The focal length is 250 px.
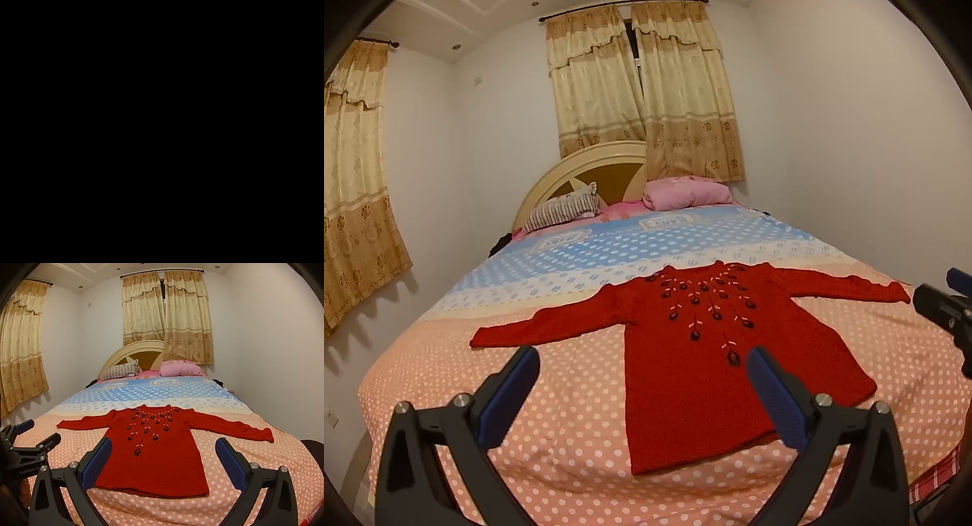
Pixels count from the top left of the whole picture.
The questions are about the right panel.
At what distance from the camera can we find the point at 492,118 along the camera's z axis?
1.624 m

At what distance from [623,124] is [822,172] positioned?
5.319 feet

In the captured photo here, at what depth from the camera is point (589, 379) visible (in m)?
0.366

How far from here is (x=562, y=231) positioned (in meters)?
1.464

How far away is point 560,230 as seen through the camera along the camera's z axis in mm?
1507

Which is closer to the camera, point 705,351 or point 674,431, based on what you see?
point 674,431

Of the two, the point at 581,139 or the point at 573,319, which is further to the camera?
the point at 581,139

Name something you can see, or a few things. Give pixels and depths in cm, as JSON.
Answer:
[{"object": "bed", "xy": [575, 465], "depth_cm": 23.2}, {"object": "red sweater", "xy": [688, 364], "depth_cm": 35.3}]

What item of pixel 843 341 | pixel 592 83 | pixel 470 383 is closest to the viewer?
pixel 843 341

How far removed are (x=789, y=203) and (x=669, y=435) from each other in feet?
7.753

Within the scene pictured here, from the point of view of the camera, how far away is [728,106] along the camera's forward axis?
5.336ft

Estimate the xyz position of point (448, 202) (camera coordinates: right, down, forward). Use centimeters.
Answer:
(-172.7, -66.2, 165.7)

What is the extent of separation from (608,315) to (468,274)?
940 mm

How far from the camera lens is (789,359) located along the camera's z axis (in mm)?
311

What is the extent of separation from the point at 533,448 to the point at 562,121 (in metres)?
2.127

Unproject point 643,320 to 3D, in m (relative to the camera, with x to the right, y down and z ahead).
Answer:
(0.003, 0.087, 0.478)

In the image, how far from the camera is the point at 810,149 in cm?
142.9

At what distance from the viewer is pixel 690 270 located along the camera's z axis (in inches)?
26.25
